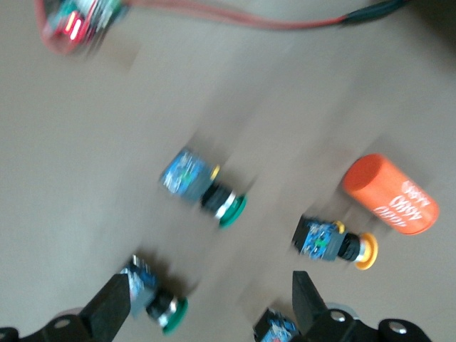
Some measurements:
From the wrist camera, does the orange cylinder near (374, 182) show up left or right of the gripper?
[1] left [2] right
[2] right
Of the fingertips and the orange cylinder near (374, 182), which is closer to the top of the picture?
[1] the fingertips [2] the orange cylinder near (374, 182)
[2] the orange cylinder near (374, 182)
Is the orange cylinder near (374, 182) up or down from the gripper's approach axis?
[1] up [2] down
[1] up
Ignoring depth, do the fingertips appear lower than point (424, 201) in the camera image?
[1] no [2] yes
[2] yes
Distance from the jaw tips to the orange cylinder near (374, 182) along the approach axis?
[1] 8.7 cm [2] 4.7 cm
[1] 8.7 cm
